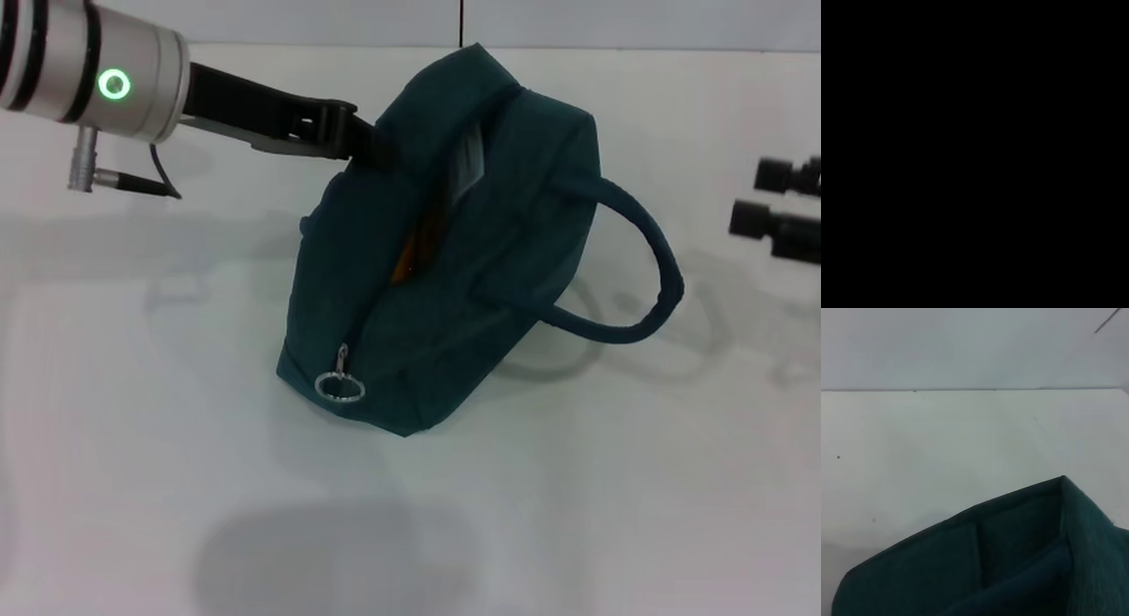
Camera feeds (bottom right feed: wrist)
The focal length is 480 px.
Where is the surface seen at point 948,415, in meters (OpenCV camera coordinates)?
(-0.028, -0.048, 0.494)

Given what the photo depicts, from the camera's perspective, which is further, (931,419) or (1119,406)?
(1119,406)

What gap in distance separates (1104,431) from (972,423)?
262 millimetres

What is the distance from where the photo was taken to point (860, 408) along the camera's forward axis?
0.42 m

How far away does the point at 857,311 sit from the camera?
0.34 metres

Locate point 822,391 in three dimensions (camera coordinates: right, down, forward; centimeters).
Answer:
(-12.9, -6.0, 40.5)

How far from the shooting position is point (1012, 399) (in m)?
0.59

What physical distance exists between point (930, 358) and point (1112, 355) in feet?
1.12

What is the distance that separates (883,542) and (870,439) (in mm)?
97

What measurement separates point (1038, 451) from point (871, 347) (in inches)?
9.70

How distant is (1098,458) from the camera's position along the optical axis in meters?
0.64

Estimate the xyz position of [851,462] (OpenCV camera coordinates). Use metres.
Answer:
(-0.098, 0.001, 0.378)

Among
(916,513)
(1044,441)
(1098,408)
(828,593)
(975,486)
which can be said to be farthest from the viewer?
(1098,408)

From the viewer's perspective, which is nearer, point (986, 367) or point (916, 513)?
point (916, 513)

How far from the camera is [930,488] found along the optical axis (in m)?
0.42

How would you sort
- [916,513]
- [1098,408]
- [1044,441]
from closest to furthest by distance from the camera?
[916,513]
[1044,441]
[1098,408]

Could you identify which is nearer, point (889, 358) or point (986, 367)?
point (889, 358)

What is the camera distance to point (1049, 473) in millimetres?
545

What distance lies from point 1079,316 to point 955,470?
0.23 metres

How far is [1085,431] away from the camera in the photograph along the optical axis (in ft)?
2.17

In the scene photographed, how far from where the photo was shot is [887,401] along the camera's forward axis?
44.9 cm

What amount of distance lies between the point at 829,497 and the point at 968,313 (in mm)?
199

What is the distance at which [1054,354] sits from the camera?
583 mm
